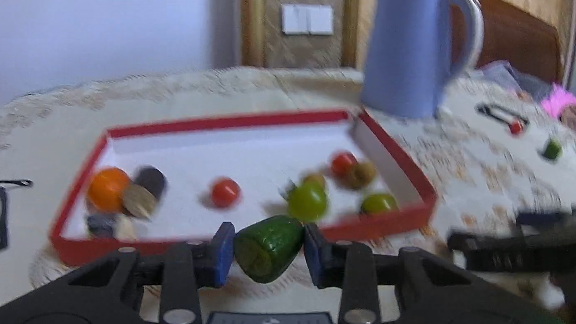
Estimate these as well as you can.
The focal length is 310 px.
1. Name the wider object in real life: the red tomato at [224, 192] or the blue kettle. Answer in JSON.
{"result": "blue kettle"}
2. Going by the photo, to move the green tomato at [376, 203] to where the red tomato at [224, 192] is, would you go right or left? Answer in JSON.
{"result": "left"}
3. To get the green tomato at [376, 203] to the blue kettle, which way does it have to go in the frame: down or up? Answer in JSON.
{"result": "up"}
